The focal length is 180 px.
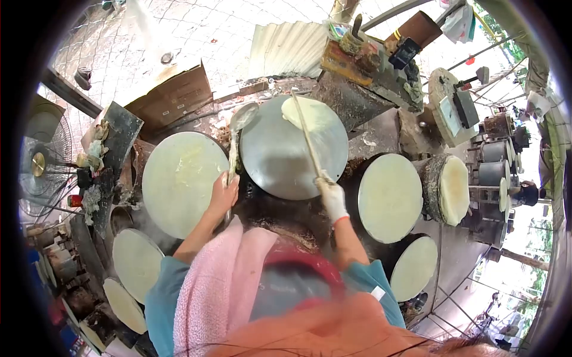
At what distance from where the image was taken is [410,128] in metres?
1.388

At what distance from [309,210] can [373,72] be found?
1.085 meters

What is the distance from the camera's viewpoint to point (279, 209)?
1357 mm

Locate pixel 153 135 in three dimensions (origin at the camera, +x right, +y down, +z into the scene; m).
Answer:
(-1.206, -0.451, 1.100)

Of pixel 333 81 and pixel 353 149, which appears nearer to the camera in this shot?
pixel 333 81

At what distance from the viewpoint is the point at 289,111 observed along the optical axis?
23.68 inches

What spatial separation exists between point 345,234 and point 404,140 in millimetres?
1397

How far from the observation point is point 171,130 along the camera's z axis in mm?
1162

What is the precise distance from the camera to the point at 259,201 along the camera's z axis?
1.319 meters

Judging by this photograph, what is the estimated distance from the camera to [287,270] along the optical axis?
0.273m

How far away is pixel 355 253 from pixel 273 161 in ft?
1.272

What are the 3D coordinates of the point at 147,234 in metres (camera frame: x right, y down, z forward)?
(-0.581, 0.170, 0.503)

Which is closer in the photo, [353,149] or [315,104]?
[315,104]

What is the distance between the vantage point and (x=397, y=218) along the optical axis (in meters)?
0.710

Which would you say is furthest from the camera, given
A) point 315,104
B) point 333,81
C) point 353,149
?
point 353,149

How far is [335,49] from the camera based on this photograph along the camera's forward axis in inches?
20.52

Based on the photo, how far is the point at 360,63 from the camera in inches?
20.62

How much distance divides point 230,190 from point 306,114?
1.234 feet

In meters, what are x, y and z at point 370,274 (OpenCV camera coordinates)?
(0.170, 0.204, 0.386)

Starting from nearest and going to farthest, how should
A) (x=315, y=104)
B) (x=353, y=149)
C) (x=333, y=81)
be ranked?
(x=315, y=104)
(x=333, y=81)
(x=353, y=149)

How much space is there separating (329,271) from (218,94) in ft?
4.745

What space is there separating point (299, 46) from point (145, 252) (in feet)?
4.050
